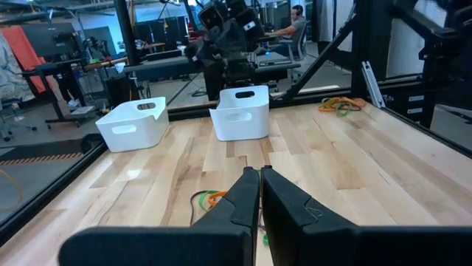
The gap between the jaw tips and the white basket seen at (240, 115) is about 41.7 cm.
